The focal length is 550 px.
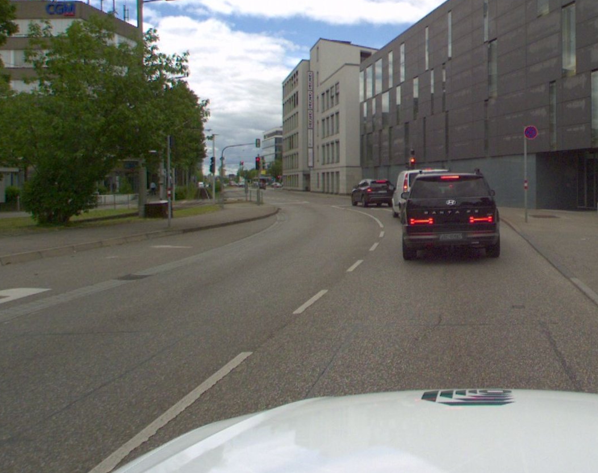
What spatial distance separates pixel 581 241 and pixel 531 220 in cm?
558

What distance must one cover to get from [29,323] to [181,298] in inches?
65.6

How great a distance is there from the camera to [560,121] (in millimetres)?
22128

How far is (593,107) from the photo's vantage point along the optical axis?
2002cm

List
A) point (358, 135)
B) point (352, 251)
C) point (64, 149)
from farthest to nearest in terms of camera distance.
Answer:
point (358, 135), point (64, 149), point (352, 251)

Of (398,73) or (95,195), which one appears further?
(398,73)

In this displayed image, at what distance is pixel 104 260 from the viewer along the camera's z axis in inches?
519

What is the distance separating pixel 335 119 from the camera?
6689 cm

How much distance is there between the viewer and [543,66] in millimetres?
23339

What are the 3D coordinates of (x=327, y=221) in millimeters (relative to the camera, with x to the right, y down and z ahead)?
(1321, -602, 23032)

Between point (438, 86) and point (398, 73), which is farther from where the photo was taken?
point (398, 73)

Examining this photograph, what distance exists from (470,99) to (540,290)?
2641 cm

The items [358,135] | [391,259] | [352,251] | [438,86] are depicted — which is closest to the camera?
[391,259]

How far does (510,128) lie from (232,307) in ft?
75.4

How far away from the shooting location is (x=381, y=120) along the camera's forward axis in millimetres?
48700

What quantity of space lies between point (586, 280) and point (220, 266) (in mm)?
7057

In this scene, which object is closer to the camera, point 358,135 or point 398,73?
point 398,73

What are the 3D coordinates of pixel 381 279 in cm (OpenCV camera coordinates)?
(132, 67, 873)

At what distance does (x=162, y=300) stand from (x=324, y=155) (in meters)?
67.9

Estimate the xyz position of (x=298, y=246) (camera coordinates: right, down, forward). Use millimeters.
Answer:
(116, 219, 14498)

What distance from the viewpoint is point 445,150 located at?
35.0 meters

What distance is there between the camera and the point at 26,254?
13.5m

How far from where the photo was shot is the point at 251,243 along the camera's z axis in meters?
15.9
